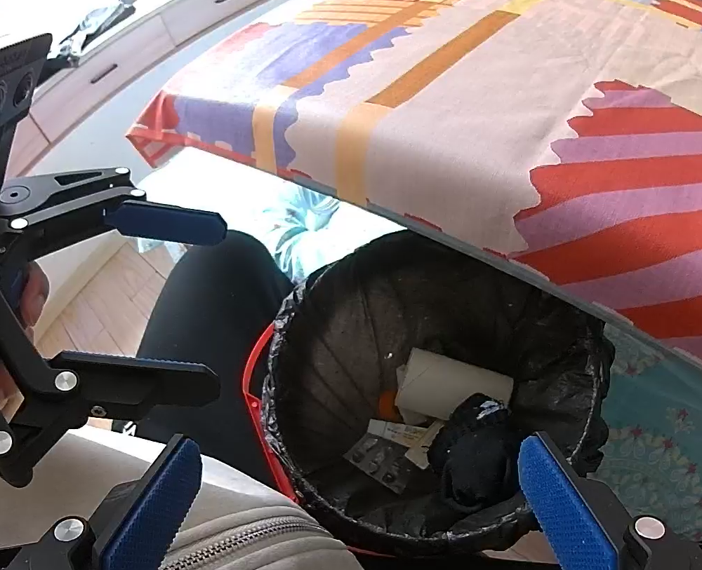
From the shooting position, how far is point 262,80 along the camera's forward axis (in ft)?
1.087

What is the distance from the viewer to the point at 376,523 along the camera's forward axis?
23.2 cm

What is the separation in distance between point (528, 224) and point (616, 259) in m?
0.048

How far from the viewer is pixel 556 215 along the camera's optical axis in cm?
18.9

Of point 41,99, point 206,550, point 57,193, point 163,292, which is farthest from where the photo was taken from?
point 41,99

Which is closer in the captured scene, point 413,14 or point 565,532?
point 565,532

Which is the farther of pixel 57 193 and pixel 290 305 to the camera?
pixel 290 305

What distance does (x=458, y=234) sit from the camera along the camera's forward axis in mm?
240

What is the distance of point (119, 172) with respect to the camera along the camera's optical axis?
0.639 ft

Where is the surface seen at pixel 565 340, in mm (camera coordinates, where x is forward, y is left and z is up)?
(278, -152, -37)

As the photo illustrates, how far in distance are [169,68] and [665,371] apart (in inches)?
64.51

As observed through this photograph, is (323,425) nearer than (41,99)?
Yes

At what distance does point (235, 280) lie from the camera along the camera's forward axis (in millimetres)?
445

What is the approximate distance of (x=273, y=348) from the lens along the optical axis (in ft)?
1.040

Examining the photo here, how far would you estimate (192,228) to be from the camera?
195 millimetres

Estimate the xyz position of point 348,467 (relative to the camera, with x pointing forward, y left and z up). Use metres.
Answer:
(0.322, 0.003, -0.145)

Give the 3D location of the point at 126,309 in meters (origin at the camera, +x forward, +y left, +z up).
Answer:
(1.313, 0.757, -0.067)

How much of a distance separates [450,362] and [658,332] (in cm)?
21.3

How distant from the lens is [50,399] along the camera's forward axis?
0.324ft

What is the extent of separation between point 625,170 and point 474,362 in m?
0.248

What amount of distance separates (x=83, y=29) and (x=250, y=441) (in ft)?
6.092

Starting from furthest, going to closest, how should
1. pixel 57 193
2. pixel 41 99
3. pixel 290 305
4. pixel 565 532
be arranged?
pixel 41 99, pixel 290 305, pixel 57 193, pixel 565 532

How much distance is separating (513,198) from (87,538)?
0.215 m
